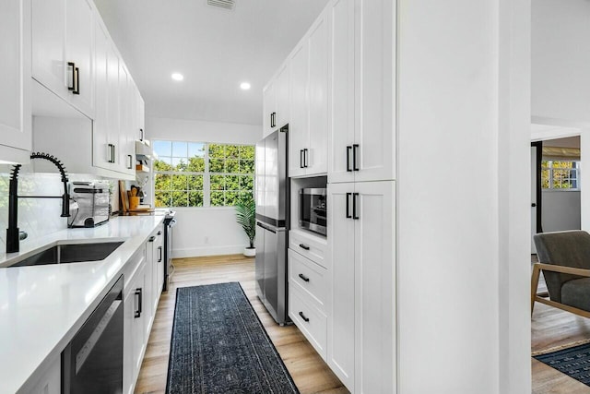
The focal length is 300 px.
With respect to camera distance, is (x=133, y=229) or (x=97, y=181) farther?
(x=97, y=181)

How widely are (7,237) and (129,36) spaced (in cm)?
231

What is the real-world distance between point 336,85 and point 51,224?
2.22 metres

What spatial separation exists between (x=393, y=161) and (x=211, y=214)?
487 centimetres

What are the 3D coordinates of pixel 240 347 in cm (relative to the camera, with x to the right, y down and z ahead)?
(-43, 118, 233)

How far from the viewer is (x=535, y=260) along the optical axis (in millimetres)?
5266

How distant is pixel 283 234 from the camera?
268 cm

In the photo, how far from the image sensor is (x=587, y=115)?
2555 mm

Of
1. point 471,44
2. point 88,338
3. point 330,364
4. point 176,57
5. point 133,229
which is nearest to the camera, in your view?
point 88,338

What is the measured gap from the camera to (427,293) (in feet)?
4.25

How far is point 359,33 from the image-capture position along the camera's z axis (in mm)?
1548

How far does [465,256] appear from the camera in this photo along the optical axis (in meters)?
1.28

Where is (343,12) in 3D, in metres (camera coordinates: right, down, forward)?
(0.28, -1.05, 1.70)

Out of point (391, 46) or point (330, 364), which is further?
point (330, 364)

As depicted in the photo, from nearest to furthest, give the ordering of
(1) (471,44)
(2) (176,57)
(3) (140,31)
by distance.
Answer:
(1) (471,44), (3) (140,31), (2) (176,57)

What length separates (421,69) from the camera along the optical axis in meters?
1.31

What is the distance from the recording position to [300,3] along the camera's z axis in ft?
7.98

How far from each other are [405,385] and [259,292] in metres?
2.25

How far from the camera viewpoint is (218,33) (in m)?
2.90

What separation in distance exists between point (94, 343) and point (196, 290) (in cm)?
287

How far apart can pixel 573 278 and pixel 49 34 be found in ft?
13.5

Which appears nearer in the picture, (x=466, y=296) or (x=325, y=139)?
(x=466, y=296)

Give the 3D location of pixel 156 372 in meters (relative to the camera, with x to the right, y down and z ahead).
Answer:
(-0.95, 1.19, 2.03)
